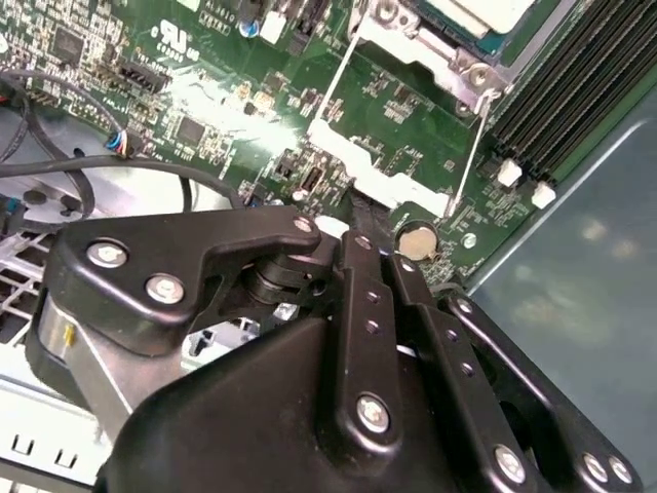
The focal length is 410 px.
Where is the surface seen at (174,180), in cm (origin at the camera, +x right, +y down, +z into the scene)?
(-8.1, -3.4, 21.5)

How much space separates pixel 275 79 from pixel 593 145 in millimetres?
146

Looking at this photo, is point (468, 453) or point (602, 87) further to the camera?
point (602, 87)

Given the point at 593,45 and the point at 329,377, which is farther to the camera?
the point at 593,45

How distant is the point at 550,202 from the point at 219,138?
0.161m

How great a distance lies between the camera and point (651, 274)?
18.7 centimetres

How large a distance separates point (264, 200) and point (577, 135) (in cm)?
14.7

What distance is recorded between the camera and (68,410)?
0.545ft

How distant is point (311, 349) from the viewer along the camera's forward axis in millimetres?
79

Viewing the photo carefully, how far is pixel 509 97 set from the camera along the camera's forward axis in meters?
0.174

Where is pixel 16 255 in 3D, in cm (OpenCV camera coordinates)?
(-14.5, 0.5, 18.9)

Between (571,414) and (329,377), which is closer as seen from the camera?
(329,377)

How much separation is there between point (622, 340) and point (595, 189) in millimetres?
95

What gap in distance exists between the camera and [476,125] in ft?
0.598

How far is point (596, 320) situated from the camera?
0.212m

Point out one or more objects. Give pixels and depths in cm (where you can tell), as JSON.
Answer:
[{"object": "thin wire locking lever", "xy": [471, 154]}, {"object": "cpu cover", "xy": [364, 158], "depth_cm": 18.4}]

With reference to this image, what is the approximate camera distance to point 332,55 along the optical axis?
0.169 metres

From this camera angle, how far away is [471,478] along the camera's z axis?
0.209 ft
